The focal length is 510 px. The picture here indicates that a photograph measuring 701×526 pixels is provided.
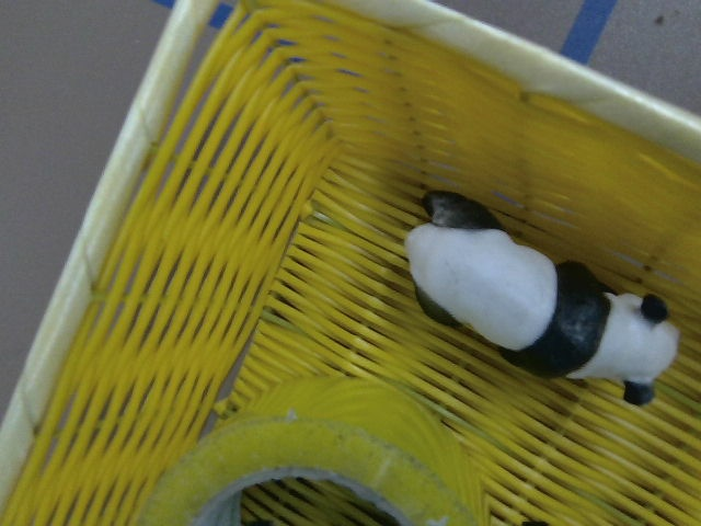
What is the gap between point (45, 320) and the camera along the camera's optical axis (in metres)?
0.143

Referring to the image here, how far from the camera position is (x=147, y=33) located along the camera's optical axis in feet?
0.688

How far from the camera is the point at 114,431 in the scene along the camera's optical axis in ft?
0.556

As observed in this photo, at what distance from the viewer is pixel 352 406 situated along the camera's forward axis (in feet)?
0.497

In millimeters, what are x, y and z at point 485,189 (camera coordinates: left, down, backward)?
(-45, -24, -170)

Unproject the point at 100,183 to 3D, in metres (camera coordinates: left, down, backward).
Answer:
(0.070, -0.022, -0.140)

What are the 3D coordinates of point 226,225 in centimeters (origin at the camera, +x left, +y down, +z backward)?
(4.1, -1.2, -16.8)

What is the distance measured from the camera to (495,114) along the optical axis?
0.135 m

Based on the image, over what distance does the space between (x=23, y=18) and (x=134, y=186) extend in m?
0.143

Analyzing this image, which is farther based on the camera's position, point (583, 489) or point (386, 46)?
point (583, 489)

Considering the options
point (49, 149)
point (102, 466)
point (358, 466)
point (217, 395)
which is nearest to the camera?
point (358, 466)

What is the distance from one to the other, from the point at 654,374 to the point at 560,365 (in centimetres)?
2.7

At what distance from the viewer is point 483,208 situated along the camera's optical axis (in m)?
0.159

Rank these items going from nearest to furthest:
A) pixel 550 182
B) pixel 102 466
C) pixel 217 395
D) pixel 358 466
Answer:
pixel 358 466, pixel 550 182, pixel 102 466, pixel 217 395

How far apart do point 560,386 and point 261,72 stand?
0.143m

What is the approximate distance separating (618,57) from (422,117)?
8.3 cm

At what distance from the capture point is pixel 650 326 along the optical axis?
0.137 metres

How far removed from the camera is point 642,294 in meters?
0.168

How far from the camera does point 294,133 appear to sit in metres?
0.170

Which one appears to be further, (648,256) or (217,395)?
(217,395)

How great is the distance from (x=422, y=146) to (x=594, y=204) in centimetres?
5.5

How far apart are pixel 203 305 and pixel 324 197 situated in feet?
0.192

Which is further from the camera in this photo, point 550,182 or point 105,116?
point 105,116
